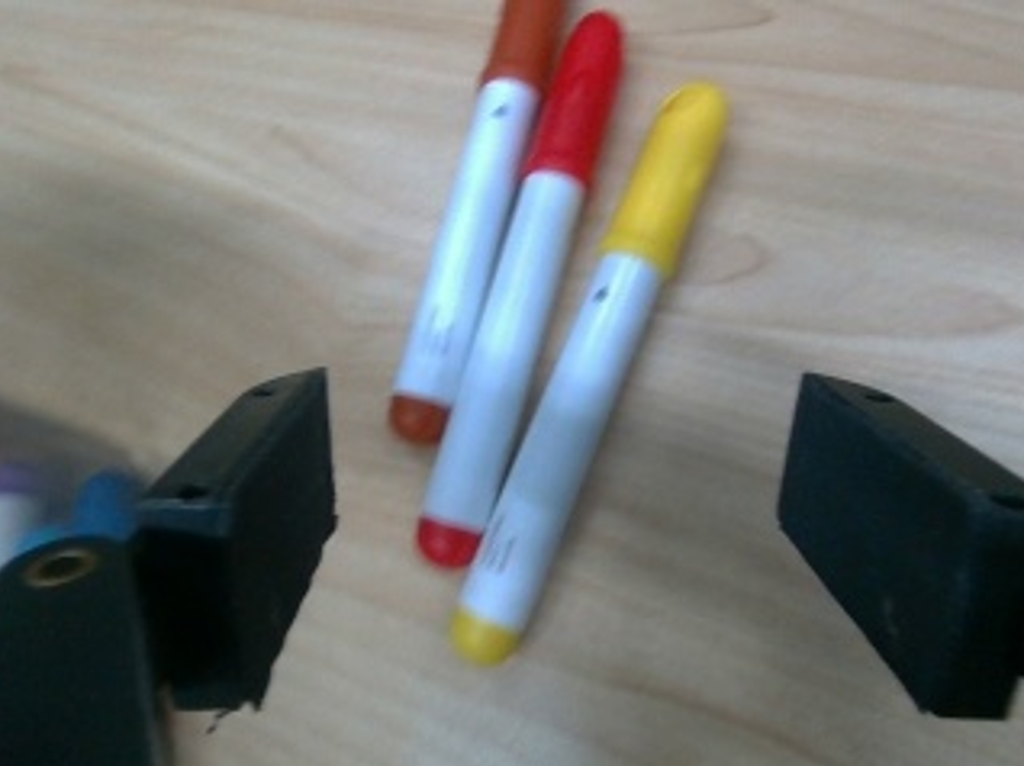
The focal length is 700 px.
> Ignore everything else; how wide is the yellow marker near x=652, y=217 (inches)? Format: JSON
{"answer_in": 0.5}
> how long is the yellow marker near x=652, y=217
Measure in inches. Format: JSON
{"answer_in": 5.3}
> Estimate the camera's range to the yellow marker near x=652, y=217. Measure in inches. Format: JSON
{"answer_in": 5.9}
